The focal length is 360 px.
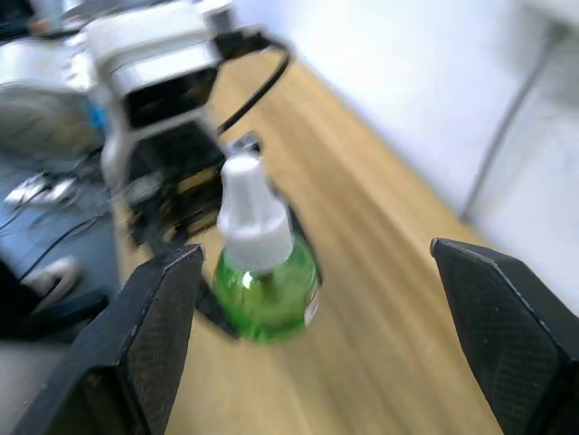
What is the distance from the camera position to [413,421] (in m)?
0.21

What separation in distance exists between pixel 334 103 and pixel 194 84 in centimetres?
34.4

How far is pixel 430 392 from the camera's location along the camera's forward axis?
21.8 cm

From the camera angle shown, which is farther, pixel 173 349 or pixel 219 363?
pixel 219 363

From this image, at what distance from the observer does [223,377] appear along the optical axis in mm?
227

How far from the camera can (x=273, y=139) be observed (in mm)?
399

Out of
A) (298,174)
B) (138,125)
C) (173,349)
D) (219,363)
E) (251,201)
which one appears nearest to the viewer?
(173,349)

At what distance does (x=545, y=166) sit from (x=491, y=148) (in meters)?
0.05

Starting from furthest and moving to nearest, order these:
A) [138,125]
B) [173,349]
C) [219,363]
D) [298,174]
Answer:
[298,174]
[219,363]
[138,125]
[173,349]

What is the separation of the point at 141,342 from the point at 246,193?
0.05 metres

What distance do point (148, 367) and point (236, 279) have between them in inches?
2.64

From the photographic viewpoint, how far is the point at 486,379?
0.07m

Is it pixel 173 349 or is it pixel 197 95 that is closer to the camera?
pixel 173 349

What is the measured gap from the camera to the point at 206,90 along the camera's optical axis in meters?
0.14

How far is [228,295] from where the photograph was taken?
0.14m

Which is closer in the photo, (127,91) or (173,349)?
(173,349)

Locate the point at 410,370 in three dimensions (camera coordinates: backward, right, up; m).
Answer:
(-0.227, 0.078, -0.097)

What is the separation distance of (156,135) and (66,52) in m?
0.09

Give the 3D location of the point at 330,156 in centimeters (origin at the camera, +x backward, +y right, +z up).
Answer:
(-37.7, 4.4, 6.8)

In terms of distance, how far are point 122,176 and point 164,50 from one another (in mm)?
60

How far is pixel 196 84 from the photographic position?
5.25 inches

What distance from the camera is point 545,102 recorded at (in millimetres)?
237

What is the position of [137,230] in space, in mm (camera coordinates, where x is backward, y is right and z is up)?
(-163, -71, -5)
